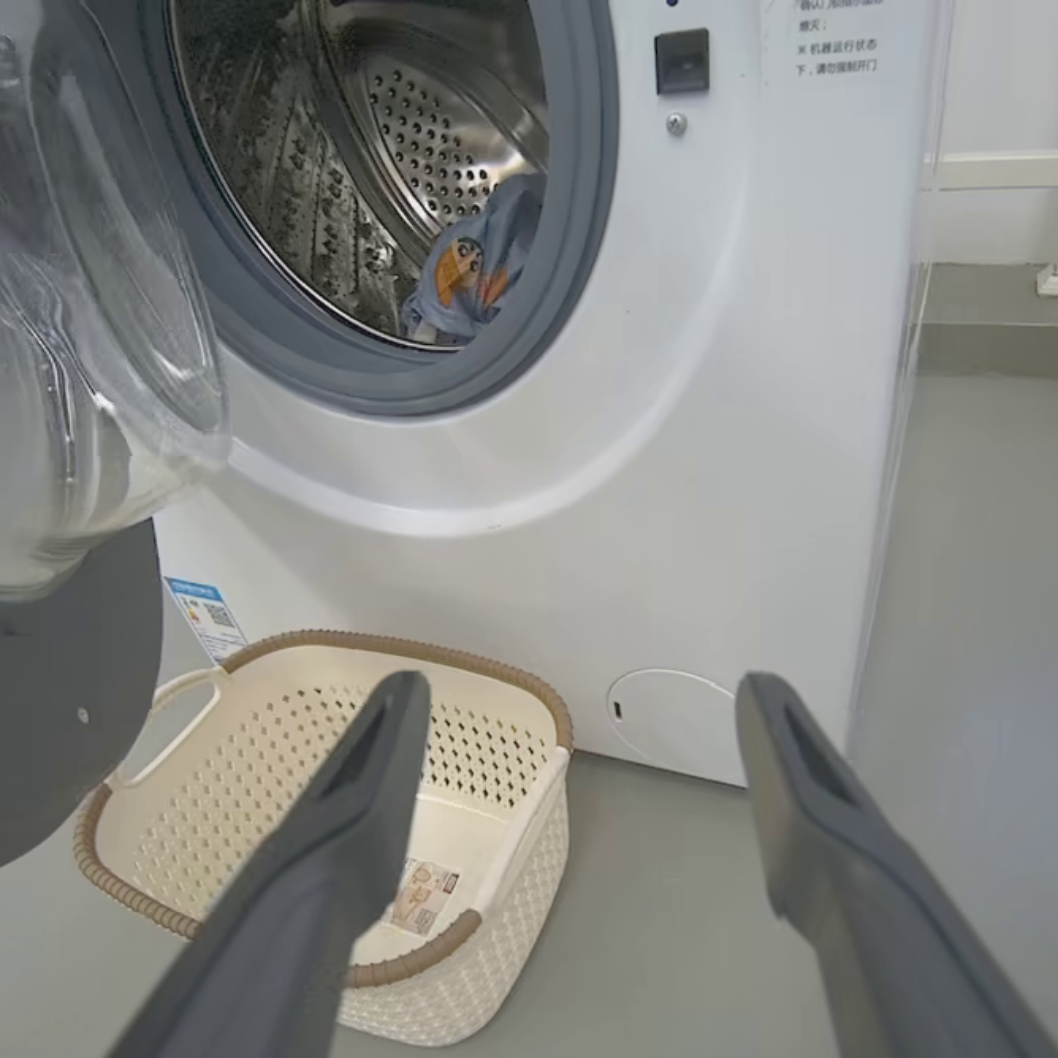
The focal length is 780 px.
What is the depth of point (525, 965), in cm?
47.6
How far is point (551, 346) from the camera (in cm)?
40.1
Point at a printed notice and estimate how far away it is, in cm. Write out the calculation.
Position in the image: (843, 41)
Edges: (787, 40), (882, 40)
Apparent span = 882 - 787 = 95 px
True span ~ 3.1 cm
Depth = focal length * true span / apparent span = 780 * 3.1 / 95 = 25.5 cm
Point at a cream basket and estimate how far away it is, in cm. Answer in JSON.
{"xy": [173, 821], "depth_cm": 51.4}
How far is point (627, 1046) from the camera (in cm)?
43.0
